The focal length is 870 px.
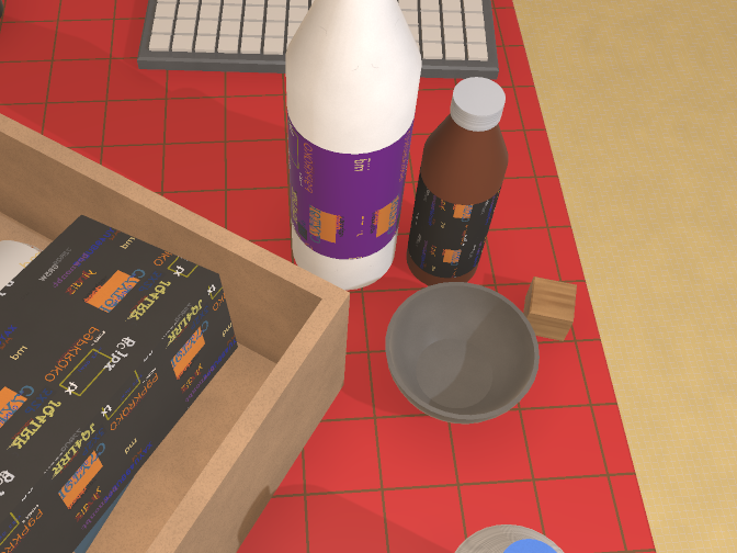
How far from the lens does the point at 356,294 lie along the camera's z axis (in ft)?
2.035

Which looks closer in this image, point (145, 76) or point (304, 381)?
point (304, 381)

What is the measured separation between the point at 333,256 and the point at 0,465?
27.1 centimetres

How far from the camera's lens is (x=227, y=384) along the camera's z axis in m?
0.575

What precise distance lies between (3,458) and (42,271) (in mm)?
109

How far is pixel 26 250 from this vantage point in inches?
20.21

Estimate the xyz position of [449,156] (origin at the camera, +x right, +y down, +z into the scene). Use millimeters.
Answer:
(48, -72, 519)

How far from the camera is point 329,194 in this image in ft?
1.738

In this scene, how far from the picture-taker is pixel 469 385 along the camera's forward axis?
58.3cm

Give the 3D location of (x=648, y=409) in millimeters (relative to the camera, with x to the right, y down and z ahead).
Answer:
(497, 236, 1559)

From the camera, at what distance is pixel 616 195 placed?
1.811 m

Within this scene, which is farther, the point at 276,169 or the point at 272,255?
the point at 276,169

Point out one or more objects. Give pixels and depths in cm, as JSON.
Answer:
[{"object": "bottle", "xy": [458, 185], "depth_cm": 52.7}, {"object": "bowl", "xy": [461, 352], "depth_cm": 59.6}, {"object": "cube", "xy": [551, 307], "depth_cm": 58.8}]

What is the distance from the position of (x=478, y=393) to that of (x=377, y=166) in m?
0.173

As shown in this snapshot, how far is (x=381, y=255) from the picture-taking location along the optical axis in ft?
1.971

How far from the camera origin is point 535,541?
0.395 metres

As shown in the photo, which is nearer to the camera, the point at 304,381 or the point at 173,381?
the point at 173,381

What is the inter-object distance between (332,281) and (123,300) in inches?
8.18
